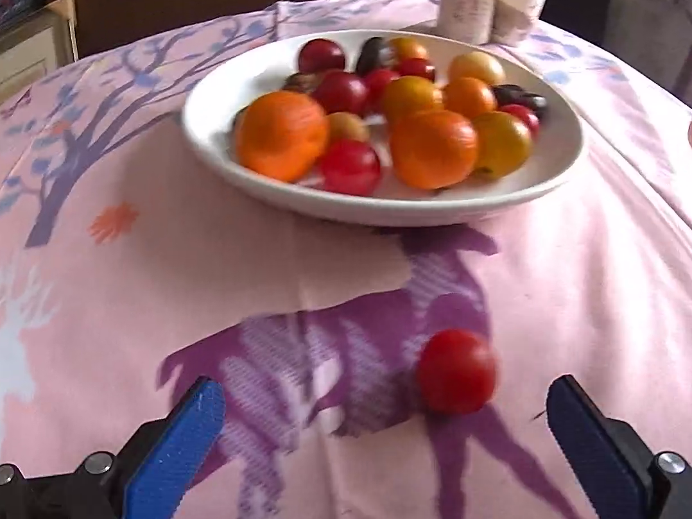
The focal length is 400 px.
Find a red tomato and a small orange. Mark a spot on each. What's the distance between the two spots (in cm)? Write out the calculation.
Red tomato: pixel (456, 373), depth ≈ 12.5 cm
Small orange: pixel (281, 136), depth ≈ 16.4 cm
Difference in the image plane ≈ 11.6 cm
Depth difference = 16.4 - 12.5 = 3.9 cm
Distance = √(difference in the image plane² + depth difference²) = √(11.6² + 3.9²) = 12.2 cm
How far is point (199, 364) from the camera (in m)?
0.142
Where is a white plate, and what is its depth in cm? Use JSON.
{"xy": [256, 72], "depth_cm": 26.5}
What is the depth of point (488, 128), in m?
0.192
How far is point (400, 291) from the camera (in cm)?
17.0
